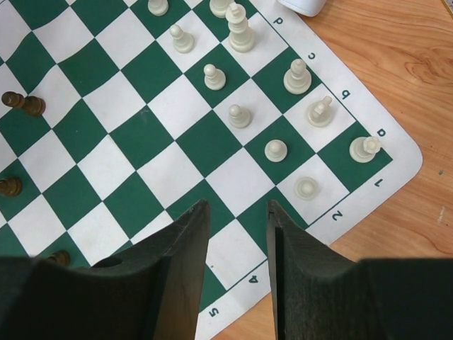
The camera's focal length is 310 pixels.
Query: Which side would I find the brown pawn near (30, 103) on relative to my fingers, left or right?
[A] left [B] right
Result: [A]
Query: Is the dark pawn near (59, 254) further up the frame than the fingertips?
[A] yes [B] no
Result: [B]
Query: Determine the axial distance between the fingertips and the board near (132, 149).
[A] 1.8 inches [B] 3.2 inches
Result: [B]
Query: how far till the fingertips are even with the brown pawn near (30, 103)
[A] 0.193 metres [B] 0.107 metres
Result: [B]
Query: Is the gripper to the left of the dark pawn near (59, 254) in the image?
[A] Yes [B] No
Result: [B]
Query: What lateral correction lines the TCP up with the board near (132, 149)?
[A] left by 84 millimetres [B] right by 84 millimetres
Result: [A]
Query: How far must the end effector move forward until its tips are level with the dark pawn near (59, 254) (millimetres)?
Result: 17 millimetres
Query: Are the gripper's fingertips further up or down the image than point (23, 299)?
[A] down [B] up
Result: [B]
